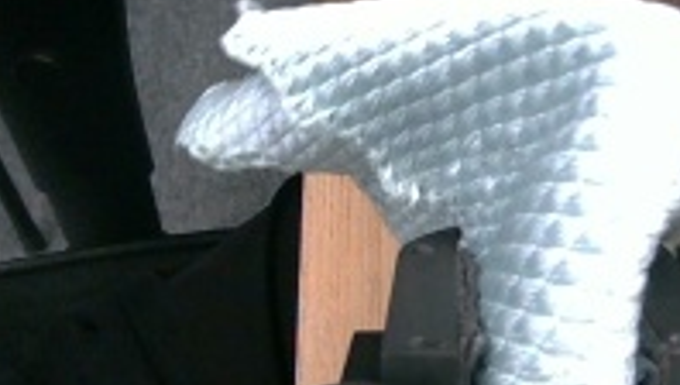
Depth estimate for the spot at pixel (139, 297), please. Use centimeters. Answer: 31.3 cm
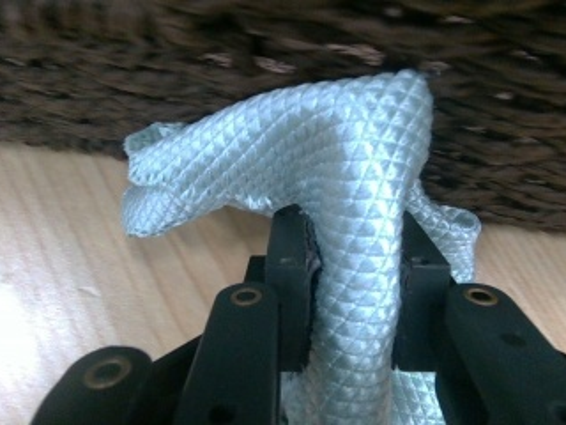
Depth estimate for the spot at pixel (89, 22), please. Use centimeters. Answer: 6.7 cm
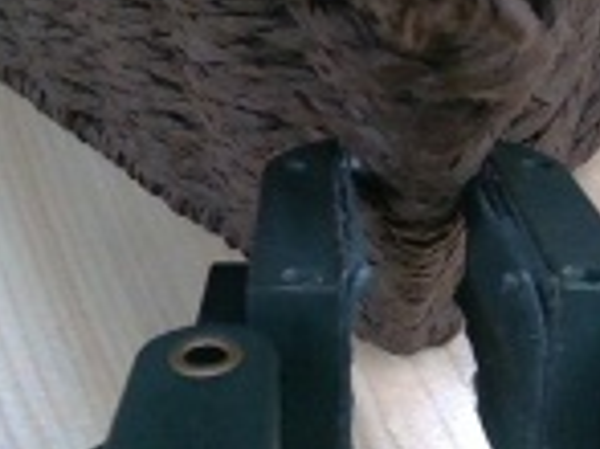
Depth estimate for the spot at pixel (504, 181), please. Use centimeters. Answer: 9.1 cm
